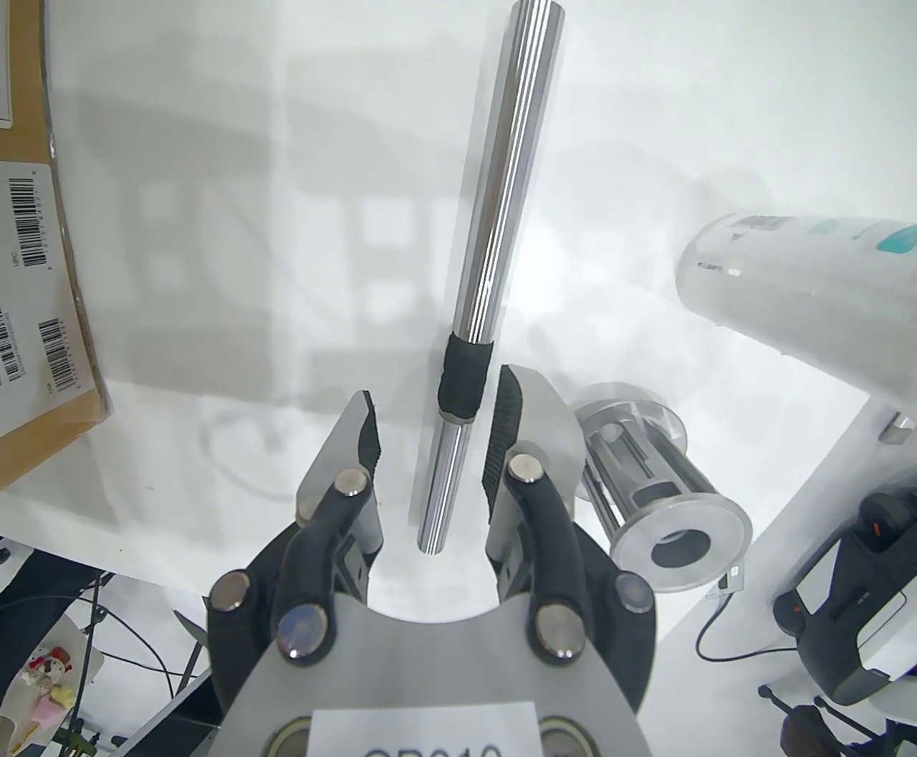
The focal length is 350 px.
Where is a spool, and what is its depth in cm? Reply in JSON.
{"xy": [670, 527], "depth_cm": 10.9}
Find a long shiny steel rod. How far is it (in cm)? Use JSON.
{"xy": [536, 22], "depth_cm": 9.5}
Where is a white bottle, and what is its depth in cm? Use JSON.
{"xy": [822, 290], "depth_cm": 7.6}
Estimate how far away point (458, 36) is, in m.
0.11
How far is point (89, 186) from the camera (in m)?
0.13
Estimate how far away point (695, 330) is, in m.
0.14
